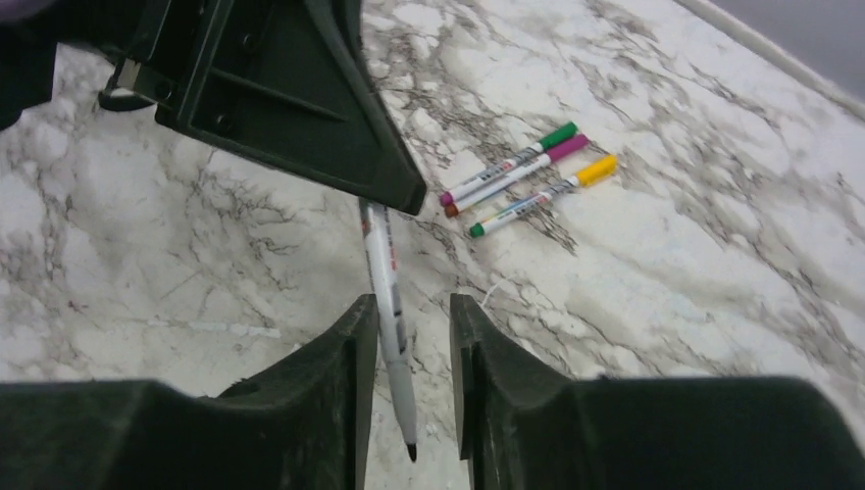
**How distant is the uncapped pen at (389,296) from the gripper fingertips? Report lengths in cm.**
Approximately 1.6 centimetres.

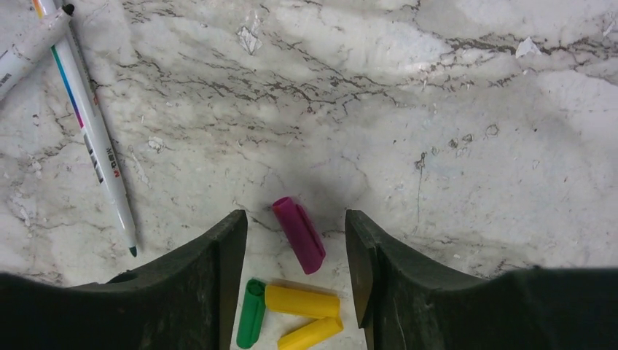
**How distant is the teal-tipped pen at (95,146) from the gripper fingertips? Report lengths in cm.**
Approximately 10.2 centimetres.

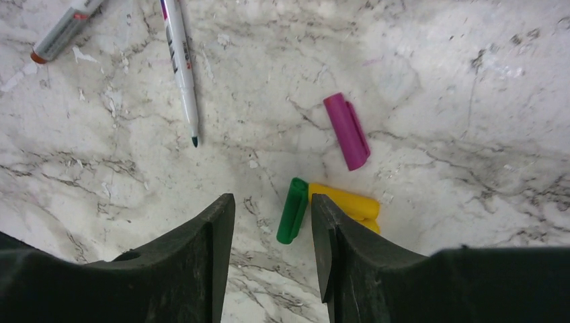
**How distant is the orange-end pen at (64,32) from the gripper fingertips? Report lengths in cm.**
Approximately 17.1 centimetres.

